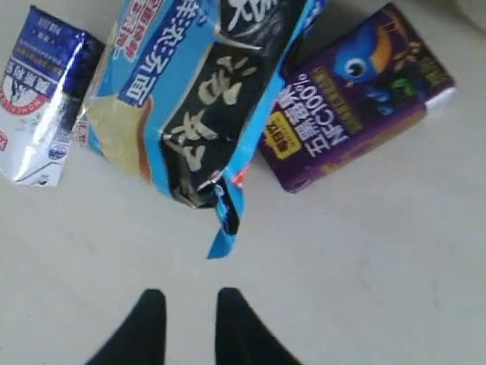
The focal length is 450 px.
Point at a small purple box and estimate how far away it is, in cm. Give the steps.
Location: (377, 80)
Endpoints: (314, 55), (376, 145)
Size in the image = √((376 - 314)² + (145 - 55)²) = 109 px
Physical size ≈ 5.2 cm
Distance from the camera = focal length · physical size / size in the image = 450 · 5.2 / 109 = 21.5 cm
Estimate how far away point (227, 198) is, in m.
0.189
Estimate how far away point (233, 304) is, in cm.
10.6
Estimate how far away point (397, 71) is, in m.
0.201
